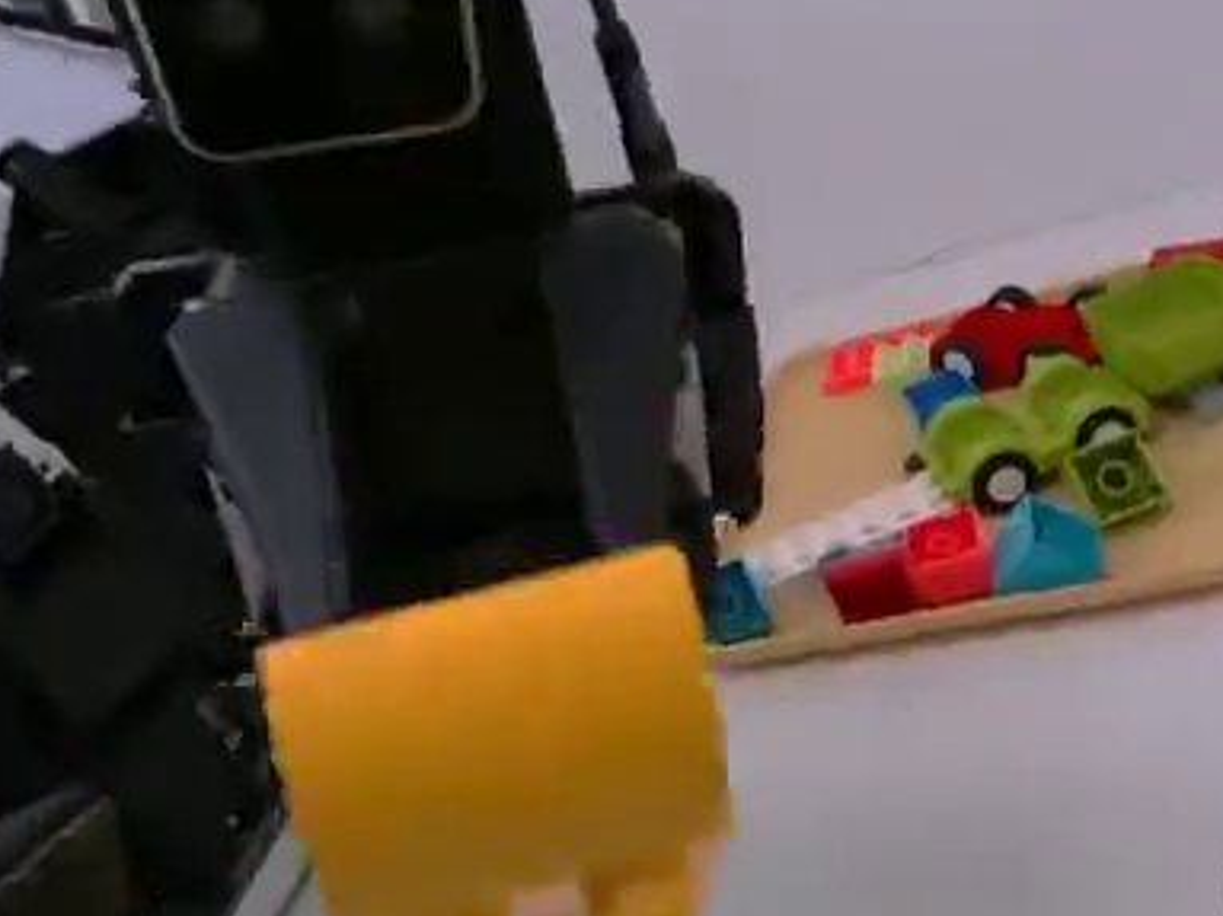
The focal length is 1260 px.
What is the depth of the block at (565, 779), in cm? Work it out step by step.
Actual size ≈ 3.3 cm
Endpoints: (305, 846), (725, 739)
Size in the image = √((725 − 305)² + (846 − 739)²) = 433 px
Distance = focal length × actual size / size in the image = 1260 × 3.3 / 433 = 9.6 cm
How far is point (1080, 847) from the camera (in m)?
0.392
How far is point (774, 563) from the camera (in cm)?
56.8
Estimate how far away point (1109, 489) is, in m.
0.514
